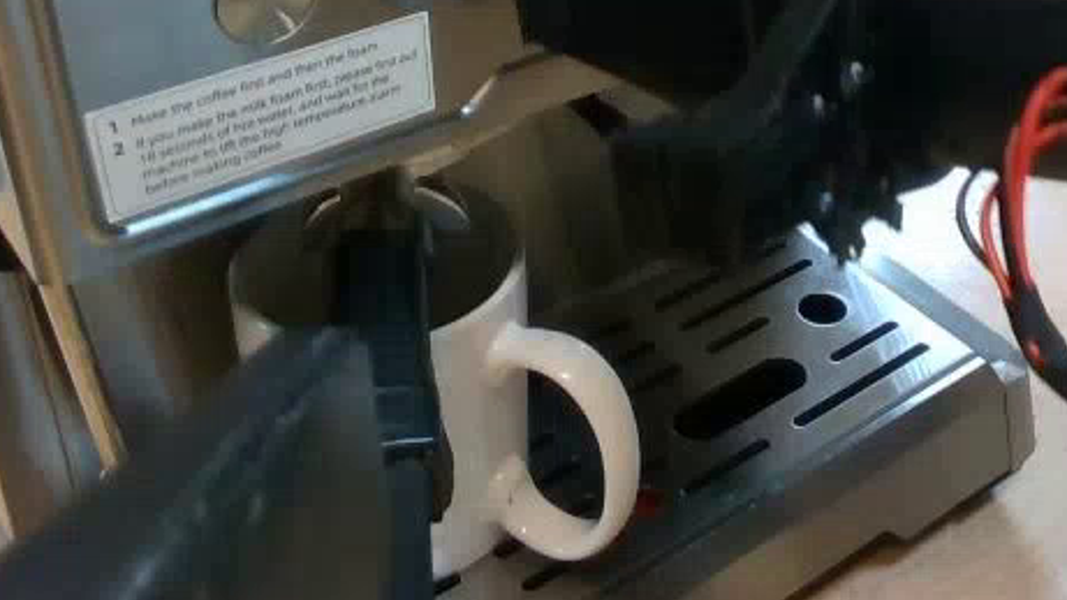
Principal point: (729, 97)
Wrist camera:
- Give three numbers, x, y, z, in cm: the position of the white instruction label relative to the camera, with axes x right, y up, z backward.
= (-9.1, -0.5, -27.5)
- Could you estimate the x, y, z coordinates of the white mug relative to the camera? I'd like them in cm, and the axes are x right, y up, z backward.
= (-6.7, -5.9, -37.4)
